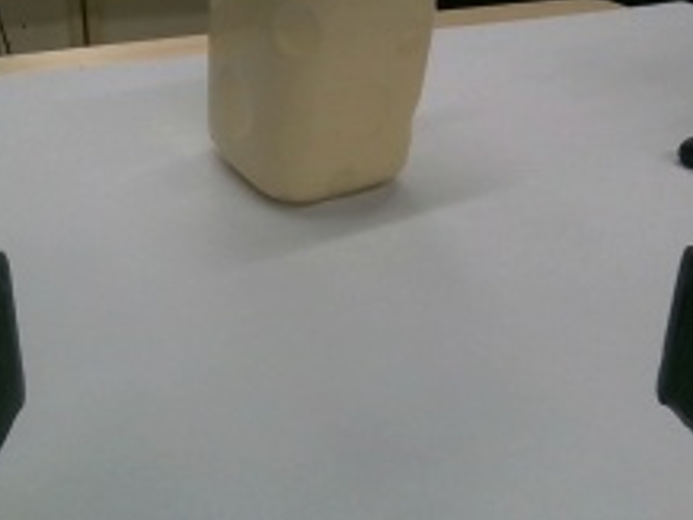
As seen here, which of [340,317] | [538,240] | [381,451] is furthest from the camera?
[538,240]

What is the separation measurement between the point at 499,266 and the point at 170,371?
14.7 centimetres

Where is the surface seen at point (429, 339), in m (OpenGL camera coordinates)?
(0.029, -0.028, -0.255)

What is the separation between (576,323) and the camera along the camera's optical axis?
10.82 inches

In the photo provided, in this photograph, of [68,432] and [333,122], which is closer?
[68,432]

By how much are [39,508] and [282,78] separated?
7.05 inches

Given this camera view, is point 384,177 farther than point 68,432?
Yes

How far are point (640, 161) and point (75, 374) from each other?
32.3cm

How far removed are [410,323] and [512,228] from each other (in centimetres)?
9.2

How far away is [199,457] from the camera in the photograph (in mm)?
201

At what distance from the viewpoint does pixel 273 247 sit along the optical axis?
0.291 metres

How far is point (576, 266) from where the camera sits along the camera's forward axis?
0.308m

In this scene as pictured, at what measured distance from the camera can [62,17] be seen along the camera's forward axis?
4.591ft

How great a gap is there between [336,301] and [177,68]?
9.78 inches

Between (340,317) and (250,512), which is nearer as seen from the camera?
(250,512)

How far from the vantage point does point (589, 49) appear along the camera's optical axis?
1.850 ft

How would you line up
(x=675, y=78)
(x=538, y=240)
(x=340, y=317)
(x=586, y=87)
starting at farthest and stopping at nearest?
1. (x=675, y=78)
2. (x=586, y=87)
3. (x=538, y=240)
4. (x=340, y=317)

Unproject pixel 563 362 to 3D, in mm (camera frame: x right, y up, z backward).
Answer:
(76, -36, -256)

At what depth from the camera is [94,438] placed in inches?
7.89

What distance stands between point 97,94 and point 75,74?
3.4 centimetres

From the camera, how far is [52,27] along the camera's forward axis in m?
1.397

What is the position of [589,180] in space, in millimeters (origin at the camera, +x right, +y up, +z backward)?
(125, 42, -374)

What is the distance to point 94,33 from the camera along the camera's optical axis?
1.470 meters
